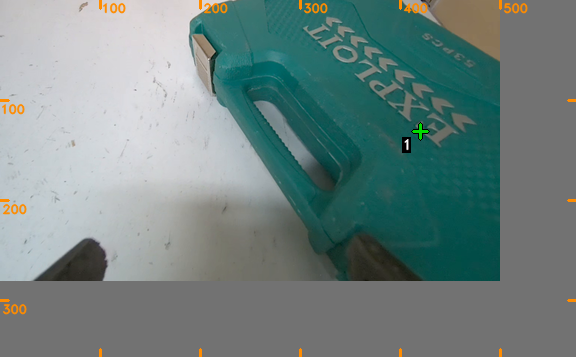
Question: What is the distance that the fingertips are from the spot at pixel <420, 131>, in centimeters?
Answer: 13.1

